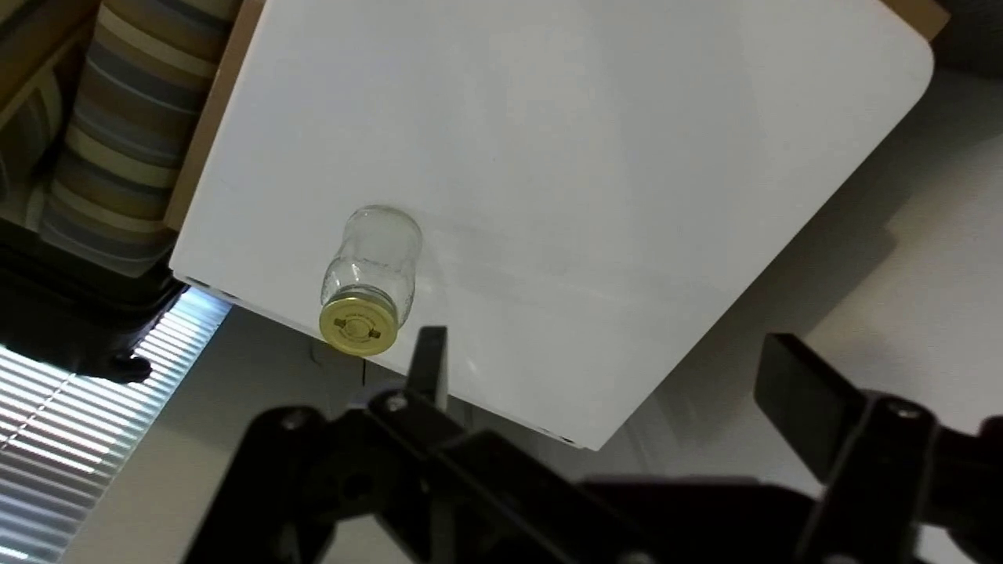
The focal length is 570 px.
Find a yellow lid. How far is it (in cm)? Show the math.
Location: (356, 314)
Endpoints: (320, 323), (396, 323)
Size in pixels = 396 - 320 = 76 px
Physical size ~ 6.4 cm
Distance = focal length * physical size / size in pixels = 570 * 6.4 / 76 = 48.0 cm
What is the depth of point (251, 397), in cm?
103.9
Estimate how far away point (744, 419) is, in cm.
86.8
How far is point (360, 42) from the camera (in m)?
0.537
